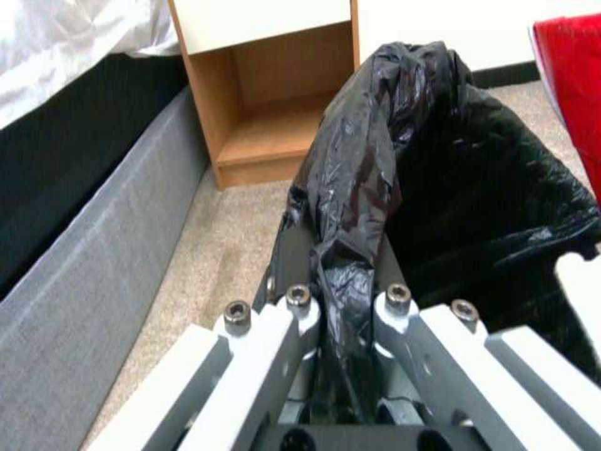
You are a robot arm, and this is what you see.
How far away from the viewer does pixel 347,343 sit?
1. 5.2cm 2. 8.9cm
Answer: 2
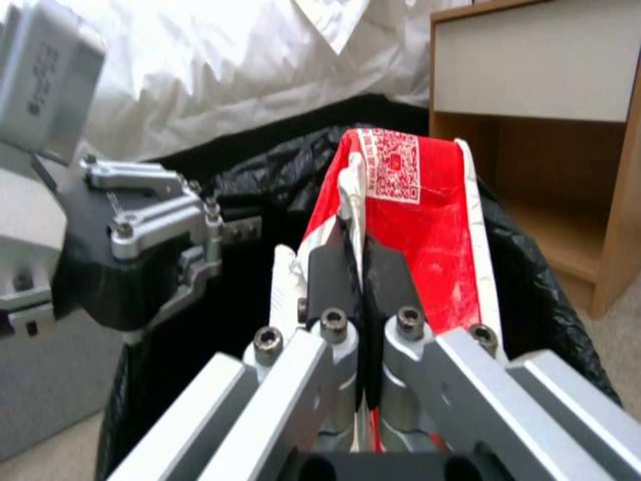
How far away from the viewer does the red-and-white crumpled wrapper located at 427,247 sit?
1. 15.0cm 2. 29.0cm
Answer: 1
